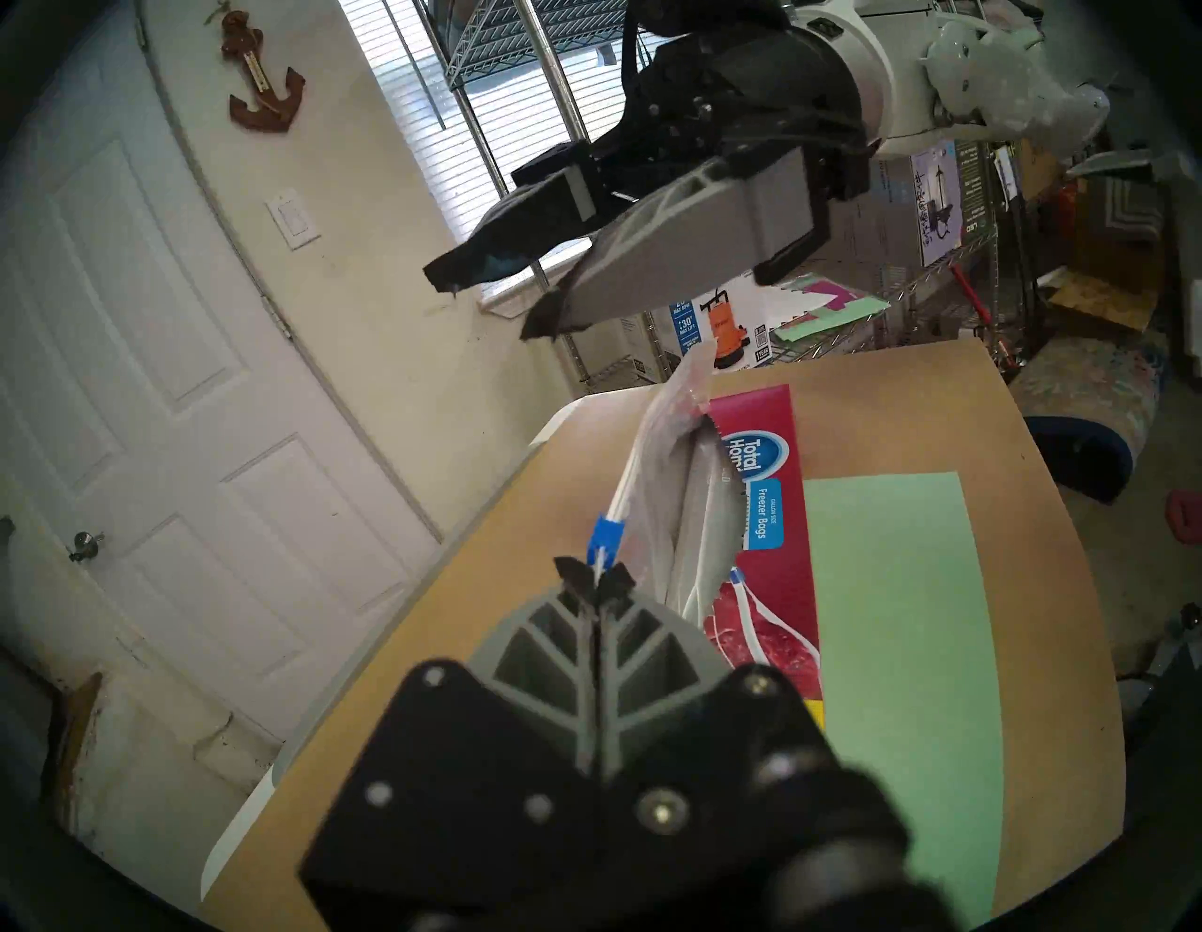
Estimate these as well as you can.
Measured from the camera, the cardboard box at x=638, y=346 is 96.1 centimeters away.
